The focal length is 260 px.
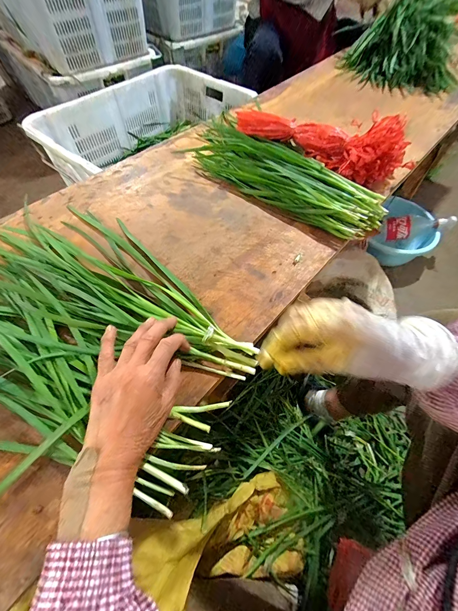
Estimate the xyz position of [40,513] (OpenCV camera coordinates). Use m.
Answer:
(-0.176, 0.194, 0.246)

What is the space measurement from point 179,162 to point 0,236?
0.34 meters

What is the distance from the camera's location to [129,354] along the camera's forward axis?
267 mm

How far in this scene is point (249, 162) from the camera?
51.2cm

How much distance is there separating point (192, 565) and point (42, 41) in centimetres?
143.4

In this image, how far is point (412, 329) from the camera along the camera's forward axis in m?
0.23

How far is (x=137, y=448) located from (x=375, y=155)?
1.775 ft

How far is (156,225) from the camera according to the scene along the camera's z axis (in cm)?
44.7

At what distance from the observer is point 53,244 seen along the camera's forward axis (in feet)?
1.33

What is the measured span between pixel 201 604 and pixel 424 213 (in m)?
1.15

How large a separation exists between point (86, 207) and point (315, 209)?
1.285ft

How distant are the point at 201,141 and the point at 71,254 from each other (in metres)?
0.39

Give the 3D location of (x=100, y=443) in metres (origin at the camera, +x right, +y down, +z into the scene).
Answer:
(-0.108, 0.115, 0.221)

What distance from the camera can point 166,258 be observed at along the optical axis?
0.41 m

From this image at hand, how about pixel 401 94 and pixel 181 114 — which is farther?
pixel 181 114

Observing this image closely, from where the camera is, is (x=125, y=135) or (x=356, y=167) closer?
(x=356, y=167)

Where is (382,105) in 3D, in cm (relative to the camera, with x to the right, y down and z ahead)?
(38.6, -50.5, 66.5)

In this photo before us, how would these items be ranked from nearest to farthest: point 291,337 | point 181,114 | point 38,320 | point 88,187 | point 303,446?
point 291,337, point 38,320, point 88,187, point 303,446, point 181,114

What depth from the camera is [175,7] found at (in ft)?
3.38

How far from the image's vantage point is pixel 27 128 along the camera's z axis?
29.79 inches

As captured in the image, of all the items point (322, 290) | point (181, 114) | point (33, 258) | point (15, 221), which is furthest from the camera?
point (181, 114)

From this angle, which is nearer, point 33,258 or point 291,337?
point 291,337

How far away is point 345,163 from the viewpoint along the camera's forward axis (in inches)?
18.48
